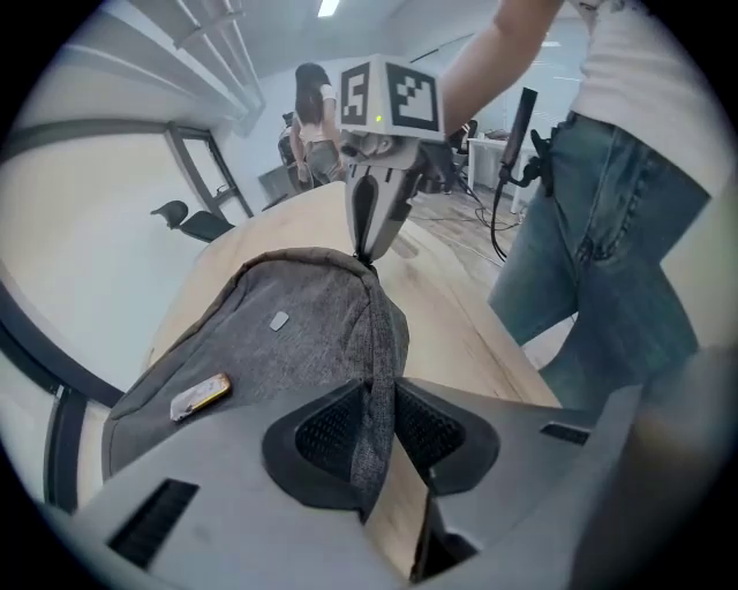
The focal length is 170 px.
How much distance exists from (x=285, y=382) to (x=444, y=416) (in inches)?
5.22

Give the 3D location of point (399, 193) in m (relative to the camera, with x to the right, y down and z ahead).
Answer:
(0.024, -0.090, 0.141)

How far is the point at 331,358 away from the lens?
14.1 cm

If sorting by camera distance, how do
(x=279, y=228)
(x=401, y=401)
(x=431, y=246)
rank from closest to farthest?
(x=401, y=401)
(x=431, y=246)
(x=279, y=228)

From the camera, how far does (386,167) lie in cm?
13.9

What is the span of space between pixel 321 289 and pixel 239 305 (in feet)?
0.418

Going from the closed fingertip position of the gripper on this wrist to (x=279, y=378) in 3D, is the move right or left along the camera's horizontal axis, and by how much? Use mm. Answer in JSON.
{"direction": "left", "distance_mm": 91}

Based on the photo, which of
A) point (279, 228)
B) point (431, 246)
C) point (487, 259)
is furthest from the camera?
point (487, 259)

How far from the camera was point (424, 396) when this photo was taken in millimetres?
80

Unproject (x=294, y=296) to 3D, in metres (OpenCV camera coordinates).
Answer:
(-0.086, 0.002, 0.184)

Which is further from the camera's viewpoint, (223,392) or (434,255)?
(434,255)

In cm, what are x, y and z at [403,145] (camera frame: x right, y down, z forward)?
(2.5, -12.1, 11.5)

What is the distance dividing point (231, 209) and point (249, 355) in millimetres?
2322

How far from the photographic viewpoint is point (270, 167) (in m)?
2.142

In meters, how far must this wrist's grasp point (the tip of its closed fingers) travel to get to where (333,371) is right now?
0.048

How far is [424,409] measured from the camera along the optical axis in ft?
0.246

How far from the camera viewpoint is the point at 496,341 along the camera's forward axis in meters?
0.151

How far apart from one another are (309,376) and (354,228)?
0.160 metres

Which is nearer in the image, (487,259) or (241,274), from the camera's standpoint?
(241,274)

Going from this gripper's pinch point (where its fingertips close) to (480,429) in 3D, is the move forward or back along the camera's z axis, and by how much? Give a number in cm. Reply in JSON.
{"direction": "back", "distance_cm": 6.2}

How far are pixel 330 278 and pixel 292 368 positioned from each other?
100mm

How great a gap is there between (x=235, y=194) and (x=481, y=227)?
3.014 metres

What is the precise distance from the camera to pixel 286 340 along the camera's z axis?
6.12 inches

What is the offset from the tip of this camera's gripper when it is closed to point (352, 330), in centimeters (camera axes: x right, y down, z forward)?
(-2.5, -2.3, 3.9)

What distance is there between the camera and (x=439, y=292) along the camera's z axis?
0.674ft

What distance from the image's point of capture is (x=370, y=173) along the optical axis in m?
0.156

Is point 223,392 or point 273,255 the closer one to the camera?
point 223,392
